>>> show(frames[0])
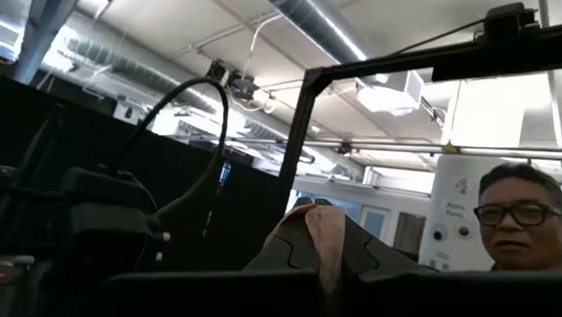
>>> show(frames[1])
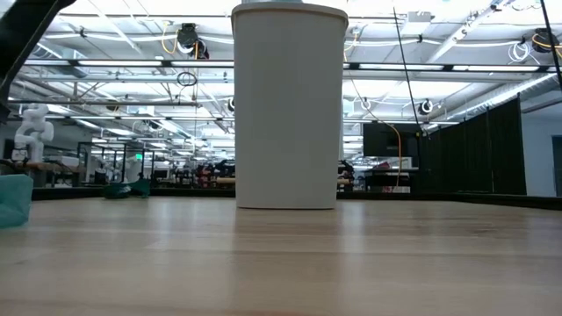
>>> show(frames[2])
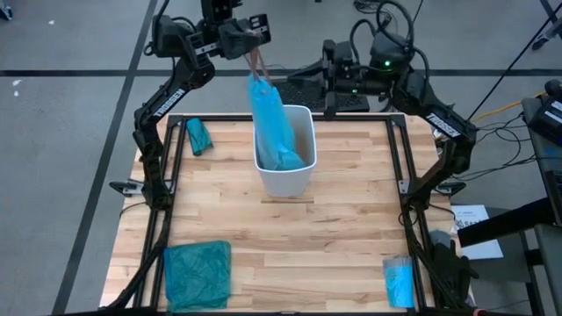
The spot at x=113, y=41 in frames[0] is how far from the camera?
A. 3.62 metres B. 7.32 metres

A

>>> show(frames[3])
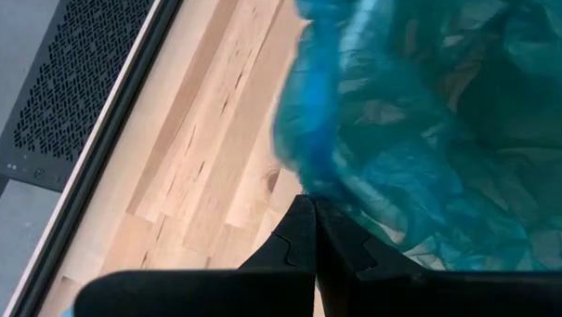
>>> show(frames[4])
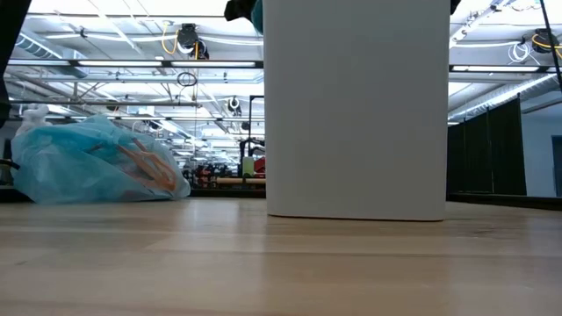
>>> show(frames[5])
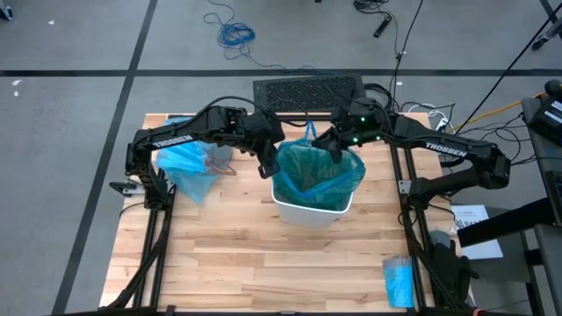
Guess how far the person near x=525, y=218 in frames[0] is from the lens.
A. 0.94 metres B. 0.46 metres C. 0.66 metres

C

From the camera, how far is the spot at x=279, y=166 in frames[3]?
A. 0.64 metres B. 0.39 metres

B

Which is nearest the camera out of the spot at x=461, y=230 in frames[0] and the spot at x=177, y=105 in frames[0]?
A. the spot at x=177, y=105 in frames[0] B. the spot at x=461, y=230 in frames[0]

B

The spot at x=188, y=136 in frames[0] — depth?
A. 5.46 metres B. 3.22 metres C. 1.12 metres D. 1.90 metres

A

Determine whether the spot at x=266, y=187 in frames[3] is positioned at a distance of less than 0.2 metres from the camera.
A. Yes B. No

B

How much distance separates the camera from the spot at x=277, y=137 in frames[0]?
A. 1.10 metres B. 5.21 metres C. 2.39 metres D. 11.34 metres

B

